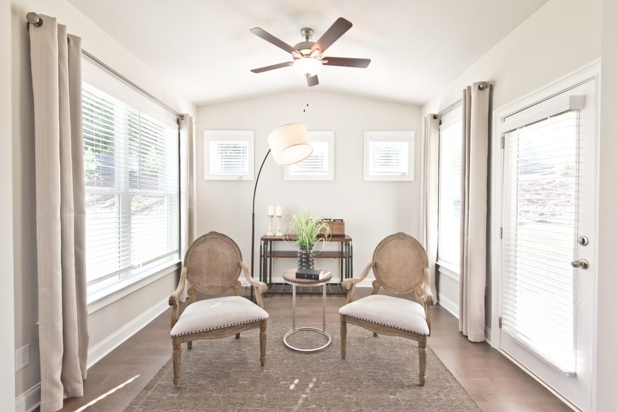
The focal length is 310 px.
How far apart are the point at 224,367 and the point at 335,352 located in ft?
2.96

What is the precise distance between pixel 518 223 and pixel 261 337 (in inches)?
85.9

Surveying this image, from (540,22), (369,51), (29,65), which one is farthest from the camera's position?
(369,51)

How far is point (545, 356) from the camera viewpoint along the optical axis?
2127 millimetres

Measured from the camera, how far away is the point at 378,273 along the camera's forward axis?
9.41 feet

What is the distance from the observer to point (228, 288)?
2.83 m

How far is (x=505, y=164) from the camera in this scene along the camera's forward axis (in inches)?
103

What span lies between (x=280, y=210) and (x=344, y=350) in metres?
2.18

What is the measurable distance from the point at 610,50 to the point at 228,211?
424 centimetres

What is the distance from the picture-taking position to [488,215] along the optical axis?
2844 millimetres

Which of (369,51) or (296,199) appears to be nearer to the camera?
(369,51)

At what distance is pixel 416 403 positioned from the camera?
1985 millimetres

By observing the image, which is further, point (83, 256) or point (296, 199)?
point (296, 199)

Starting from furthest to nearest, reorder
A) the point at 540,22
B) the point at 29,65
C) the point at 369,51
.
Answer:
the point at 369,51
the point at 540,22
the point at 29,65

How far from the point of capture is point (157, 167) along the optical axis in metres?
3.51

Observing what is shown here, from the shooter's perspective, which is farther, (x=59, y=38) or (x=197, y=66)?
(x=197, y=66)

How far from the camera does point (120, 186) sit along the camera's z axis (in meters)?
2.85

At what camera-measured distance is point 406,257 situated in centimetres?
279

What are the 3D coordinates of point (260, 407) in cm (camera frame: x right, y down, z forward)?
(-30, 125, 194)

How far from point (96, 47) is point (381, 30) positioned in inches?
91.6

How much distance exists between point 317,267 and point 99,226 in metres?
2.85

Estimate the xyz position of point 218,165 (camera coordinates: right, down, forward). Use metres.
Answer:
(-1.32, -0.60, 4.62)

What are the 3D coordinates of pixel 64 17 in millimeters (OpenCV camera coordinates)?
(-1683, -1305, 2170)
